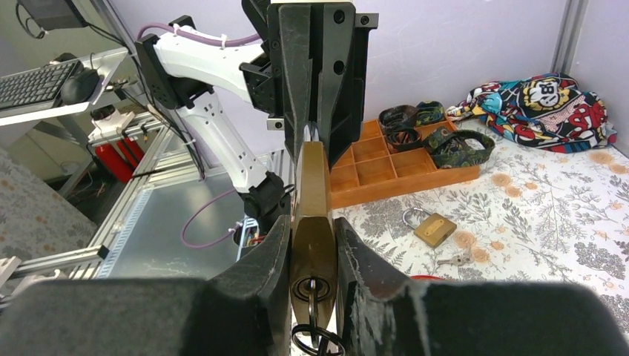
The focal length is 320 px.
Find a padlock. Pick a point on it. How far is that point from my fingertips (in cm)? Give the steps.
Where the fingertips would meet: at (315, 221), depth ≈ 14.9 cm
Padlock: at (435, 228), depth ≈ 61.4 cm
Forward = object depth - fingertip depth = 61.4 - 14.9 = 46.5 cm
Right of the fingertips ≈ 22.7 cm
Down from the fingertips ≈ 7.1 cm
Straight-line distance = √(forward² + right² + down²) = √(46.5² + 22.7² + 7.1²) = 52.2 cm
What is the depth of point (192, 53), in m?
0.424
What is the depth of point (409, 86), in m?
0.850
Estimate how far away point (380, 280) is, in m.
0.075
